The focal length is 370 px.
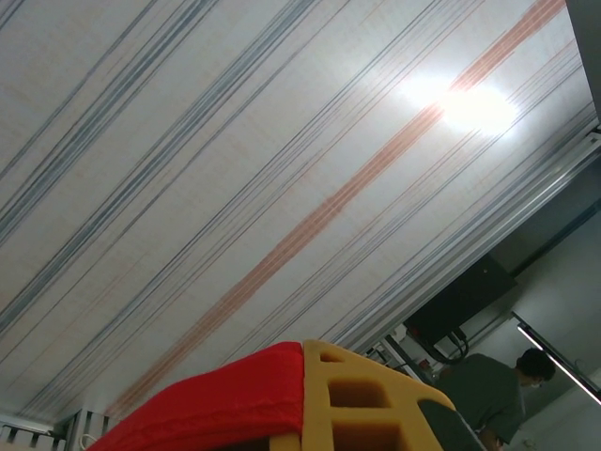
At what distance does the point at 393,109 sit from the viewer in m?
0.495

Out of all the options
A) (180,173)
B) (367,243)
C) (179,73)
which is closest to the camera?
(179,73)

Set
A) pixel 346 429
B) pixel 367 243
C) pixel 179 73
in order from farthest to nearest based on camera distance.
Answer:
pixel 367 243, pixel 179 73, pixel 346 429

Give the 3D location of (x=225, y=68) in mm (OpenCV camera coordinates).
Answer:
(-80, -174, 410)

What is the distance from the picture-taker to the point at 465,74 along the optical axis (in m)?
0.500

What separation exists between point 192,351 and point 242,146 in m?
0.352

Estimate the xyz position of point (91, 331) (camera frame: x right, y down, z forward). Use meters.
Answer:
(-0.295, 0.155, 0.521)

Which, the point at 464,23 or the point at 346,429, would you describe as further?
the point at 464,23

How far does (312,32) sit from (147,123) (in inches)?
8.46

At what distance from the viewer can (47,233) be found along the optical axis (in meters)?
0.438

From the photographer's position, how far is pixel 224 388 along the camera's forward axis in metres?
0.068

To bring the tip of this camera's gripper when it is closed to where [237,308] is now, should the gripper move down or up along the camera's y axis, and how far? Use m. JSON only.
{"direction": "down", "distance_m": 0.101}

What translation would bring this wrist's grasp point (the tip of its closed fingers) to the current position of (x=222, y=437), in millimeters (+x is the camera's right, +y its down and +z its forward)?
(-13, 1, -35)

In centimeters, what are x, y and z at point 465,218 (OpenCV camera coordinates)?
(29.3, -0.8, 63.3)

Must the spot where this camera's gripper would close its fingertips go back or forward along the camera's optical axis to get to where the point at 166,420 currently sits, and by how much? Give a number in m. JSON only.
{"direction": "back", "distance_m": 0.035}

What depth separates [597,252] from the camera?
2865 millimetres

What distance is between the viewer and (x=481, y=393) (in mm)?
2167

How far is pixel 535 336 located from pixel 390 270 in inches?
122.74

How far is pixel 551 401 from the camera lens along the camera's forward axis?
3232mm

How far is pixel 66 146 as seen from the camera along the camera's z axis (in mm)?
399

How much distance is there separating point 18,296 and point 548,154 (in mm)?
829

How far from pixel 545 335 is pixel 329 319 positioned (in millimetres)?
3411

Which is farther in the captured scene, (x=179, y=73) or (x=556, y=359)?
(x=556, y=359)

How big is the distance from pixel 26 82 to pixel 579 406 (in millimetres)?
4216

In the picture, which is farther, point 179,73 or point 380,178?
point 380,178

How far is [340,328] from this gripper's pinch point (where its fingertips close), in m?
0.609

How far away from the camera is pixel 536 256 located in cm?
276.8
